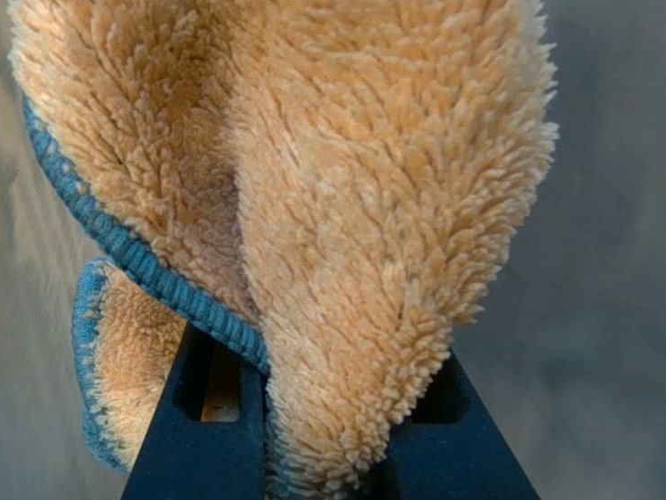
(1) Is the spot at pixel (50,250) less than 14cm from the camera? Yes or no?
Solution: no
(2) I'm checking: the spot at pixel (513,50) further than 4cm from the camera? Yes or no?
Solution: yes
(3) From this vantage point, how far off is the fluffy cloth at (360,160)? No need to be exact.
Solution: ~7cm
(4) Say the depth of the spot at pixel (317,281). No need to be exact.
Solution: ~7cm
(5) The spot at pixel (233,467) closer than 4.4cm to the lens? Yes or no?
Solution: no
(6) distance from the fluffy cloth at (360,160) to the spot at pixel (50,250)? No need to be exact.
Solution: ~30cm
